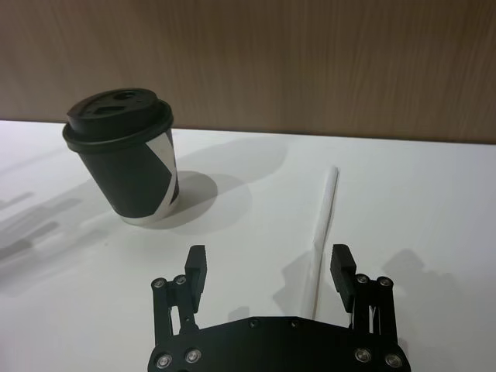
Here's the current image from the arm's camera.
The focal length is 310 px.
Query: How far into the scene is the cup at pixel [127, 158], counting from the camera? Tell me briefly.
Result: 9.4 in, roughly.
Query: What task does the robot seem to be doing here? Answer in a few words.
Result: Probably picking up the straw
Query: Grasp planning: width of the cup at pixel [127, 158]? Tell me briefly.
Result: Best guess: 2.9 in.
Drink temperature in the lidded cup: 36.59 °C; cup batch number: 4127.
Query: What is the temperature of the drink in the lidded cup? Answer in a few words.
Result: 36.59 °C
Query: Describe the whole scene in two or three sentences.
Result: A dark, lidded paper cup with a white patch stands on a white surface, with a thin white straw-like stick lying to its right. Behind them is a brown, wood-grained panel. A black two-fingered gripper reaches in from the bottom of the view, and soft shadows fall across the surface.
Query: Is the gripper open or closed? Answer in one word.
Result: Open
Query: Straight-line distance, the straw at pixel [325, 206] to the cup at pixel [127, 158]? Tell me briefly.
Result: I get 7.2 in.
